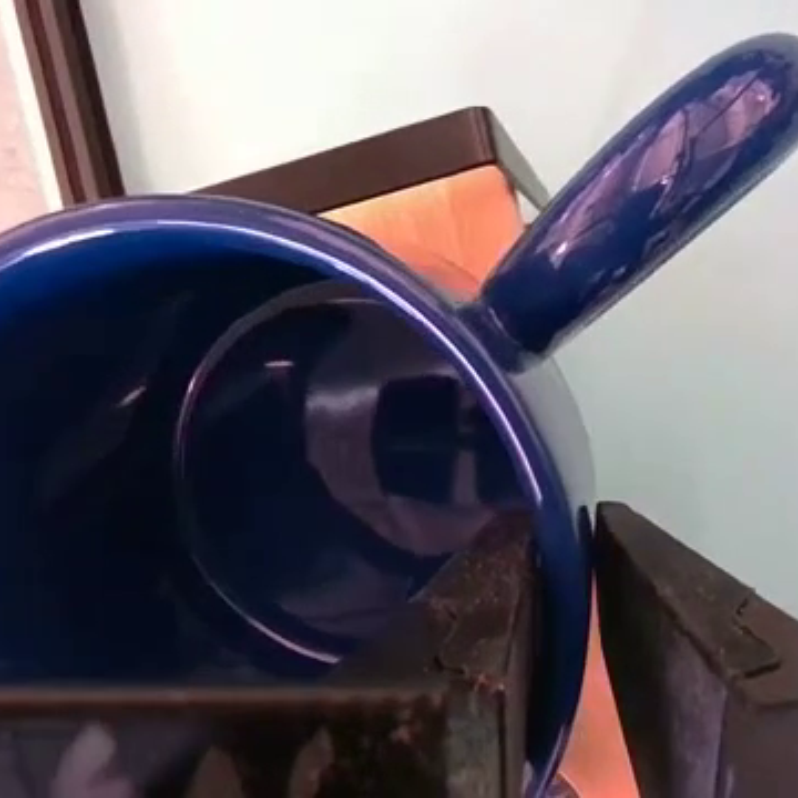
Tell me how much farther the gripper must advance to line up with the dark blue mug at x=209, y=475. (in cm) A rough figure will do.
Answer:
The dark blue mug at x=209, y=475 is 3 cm ahead.
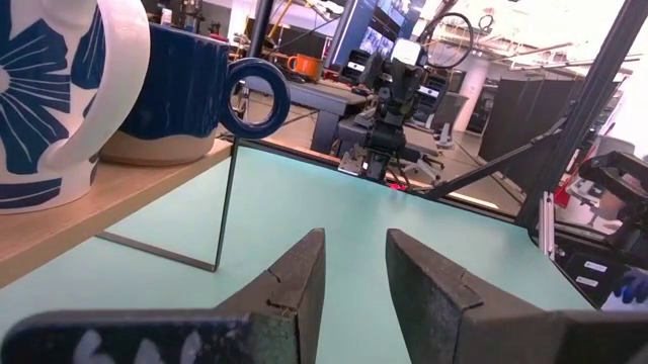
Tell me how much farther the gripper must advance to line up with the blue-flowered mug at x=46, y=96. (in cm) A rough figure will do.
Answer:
The blue-flowered mug at x=46, y=96 is 4 cm ahead.
